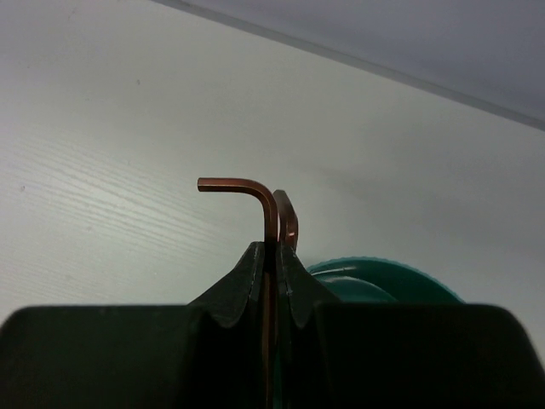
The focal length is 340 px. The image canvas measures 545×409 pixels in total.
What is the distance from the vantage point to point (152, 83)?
30.3 cm

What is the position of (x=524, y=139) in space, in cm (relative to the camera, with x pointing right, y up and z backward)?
(24.3, 6.1, -31.5)

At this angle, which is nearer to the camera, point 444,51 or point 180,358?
point 180,358

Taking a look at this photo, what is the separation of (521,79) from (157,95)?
13.17 inches

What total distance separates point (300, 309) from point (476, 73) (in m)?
0.340

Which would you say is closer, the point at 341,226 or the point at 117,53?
the point at 341,226

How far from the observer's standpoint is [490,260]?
278mm

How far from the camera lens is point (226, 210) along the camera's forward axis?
275mm

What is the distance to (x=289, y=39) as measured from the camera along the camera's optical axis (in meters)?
0.334

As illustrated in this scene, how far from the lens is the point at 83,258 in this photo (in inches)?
10.06

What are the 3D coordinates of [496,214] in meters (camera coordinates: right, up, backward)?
(0.198, -0.010, -0.291)

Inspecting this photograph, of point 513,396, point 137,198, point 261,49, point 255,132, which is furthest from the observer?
point 261,49

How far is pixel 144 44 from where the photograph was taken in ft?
1.032

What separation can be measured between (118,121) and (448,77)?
0.315 meters

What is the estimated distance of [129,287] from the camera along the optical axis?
252 millimetres

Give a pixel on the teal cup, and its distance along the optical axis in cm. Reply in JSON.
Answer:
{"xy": [383, 276], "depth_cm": 19.6}

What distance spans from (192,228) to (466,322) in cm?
24.9

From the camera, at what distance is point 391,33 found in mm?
307
